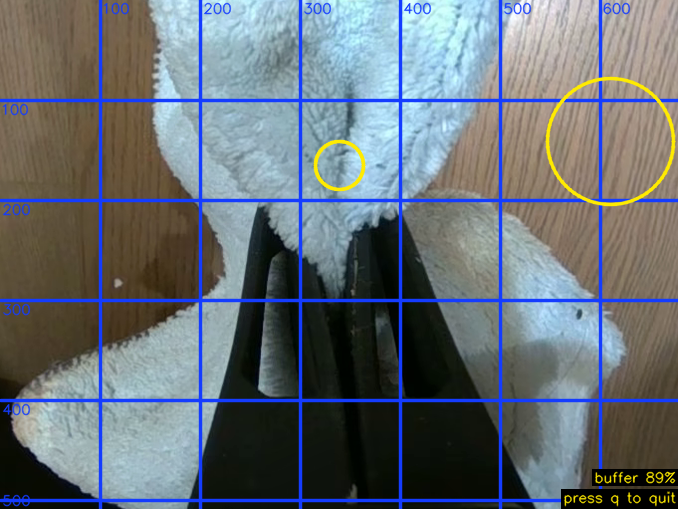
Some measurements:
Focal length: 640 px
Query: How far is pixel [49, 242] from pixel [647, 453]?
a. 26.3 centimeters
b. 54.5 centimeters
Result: b
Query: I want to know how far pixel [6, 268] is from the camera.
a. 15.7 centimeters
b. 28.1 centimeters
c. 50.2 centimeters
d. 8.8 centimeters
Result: c
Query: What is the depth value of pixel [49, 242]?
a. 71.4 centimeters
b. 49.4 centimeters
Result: b
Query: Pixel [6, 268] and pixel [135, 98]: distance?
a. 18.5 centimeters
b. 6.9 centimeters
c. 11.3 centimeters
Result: a
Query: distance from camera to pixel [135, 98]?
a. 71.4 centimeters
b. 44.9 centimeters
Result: b
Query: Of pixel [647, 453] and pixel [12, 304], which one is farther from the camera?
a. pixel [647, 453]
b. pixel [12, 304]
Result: a
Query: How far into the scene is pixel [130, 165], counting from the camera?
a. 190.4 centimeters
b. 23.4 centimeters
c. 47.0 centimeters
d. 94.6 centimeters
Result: c
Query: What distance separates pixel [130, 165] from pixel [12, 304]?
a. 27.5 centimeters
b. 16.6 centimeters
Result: b
